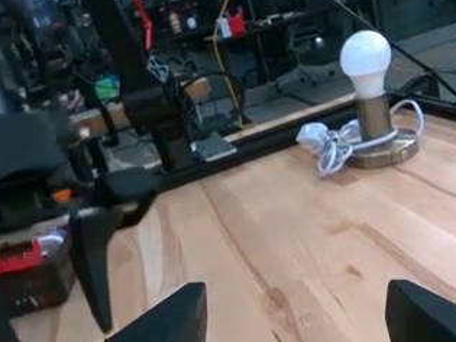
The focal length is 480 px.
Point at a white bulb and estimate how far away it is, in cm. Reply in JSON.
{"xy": [366, 48], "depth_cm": 57.2}
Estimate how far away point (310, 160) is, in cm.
66.4
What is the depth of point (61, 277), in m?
0.47
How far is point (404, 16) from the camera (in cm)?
455.5
